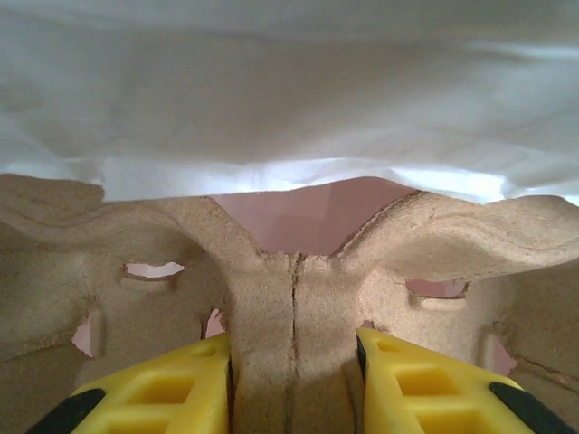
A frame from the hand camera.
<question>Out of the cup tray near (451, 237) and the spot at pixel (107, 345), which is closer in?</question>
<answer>the cup tray near (451, 237)</answer>
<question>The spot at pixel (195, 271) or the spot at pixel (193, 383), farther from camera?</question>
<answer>the spot at pixel (195, 271)</answer>
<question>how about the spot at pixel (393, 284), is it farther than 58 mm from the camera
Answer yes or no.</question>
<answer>yes</answer>
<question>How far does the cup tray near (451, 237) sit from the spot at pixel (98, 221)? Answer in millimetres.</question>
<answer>86 mm</answer>
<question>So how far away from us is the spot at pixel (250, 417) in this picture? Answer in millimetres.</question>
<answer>68 mm</answer>
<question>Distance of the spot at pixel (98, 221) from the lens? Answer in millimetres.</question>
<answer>87 mm</answer>
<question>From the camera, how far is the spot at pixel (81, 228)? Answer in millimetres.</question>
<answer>88 mm</answer>
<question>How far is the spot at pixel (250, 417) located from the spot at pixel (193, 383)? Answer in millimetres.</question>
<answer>13 mm</answer>
